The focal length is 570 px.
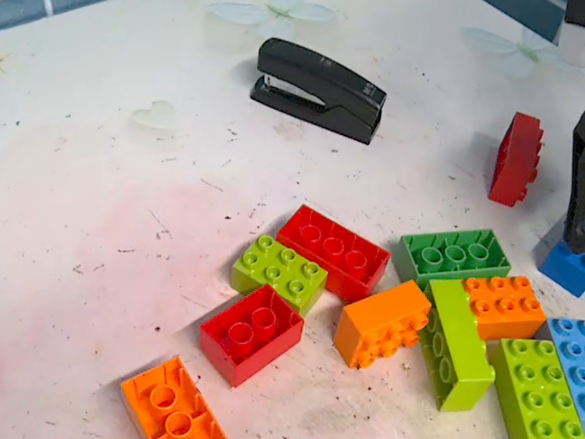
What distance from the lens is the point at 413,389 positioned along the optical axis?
12.37 inches

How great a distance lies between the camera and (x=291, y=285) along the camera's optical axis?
1.071ft

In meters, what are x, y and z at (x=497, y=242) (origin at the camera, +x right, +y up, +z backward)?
(0.131, -0.017, -0.367)

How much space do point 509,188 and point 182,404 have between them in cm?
27.6

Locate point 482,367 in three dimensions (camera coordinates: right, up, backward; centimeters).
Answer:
(10.0, -7.4, -29.3)

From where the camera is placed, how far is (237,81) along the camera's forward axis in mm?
488

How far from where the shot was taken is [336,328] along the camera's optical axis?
337 mm

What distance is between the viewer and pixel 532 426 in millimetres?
285

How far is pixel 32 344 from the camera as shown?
30.8cm

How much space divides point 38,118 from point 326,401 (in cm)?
28.4

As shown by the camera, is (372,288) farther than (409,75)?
No

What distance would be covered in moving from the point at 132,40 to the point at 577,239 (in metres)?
0.374

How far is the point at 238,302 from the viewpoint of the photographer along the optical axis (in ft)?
1.024

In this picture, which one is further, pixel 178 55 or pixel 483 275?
pixel 178 55

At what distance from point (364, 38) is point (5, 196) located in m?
0.337

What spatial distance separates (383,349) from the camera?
0.320 meters

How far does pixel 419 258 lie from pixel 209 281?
0.430 feet

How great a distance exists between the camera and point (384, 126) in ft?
1.552

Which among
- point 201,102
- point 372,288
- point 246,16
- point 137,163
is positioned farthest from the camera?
point 246,16

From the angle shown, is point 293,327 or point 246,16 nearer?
point 293,327

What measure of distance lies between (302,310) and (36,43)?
0.317m

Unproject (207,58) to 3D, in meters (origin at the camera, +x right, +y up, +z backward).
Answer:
(-0.071, 0.120, -0.503)

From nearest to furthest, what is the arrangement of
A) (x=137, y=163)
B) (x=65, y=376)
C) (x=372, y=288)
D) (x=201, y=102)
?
(x=65, y=376), (x=372, y=288), (x=137, y=163), (x=201, y=102)
